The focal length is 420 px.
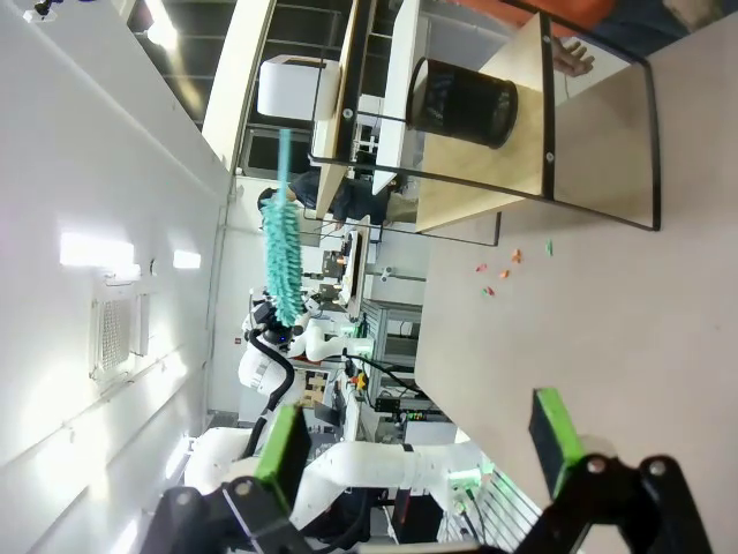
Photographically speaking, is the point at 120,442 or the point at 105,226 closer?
the point at 105,226

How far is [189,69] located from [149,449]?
15.694ft

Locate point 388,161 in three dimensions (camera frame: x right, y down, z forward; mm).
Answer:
(127, -589, 1887)

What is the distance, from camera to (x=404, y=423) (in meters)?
2.387

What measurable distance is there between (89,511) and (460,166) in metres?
3.264

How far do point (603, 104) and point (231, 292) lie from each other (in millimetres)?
5789

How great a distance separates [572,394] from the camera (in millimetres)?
471

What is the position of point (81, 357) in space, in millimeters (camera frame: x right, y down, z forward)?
(-1806, 446, 2277)

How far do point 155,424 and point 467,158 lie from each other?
423.7cm

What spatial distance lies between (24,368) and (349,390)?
2.005 meters

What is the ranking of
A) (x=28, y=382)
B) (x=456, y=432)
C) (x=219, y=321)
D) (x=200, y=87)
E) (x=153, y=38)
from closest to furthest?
(x=28, y=382) → (x=456, y=432) → (x=153, y=38) → (x=200, y=87) → (x=219, y=321)

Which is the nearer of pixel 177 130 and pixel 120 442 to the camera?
pixel 120 442

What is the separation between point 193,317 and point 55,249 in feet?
10.087

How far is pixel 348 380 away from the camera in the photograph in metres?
2.802

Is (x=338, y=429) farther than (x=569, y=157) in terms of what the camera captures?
Yes

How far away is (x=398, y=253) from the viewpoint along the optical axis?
388.9 centimetres

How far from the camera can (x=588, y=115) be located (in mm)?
470

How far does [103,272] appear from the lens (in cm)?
251.8

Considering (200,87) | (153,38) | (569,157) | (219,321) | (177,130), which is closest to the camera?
(569,157)

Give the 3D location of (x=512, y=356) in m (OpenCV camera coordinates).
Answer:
(0.242, 0.108, 0.635)

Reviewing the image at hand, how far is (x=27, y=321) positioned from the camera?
1676 millimetres

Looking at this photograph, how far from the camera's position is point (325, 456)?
0.896 meters

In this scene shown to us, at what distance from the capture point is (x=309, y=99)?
329 mm
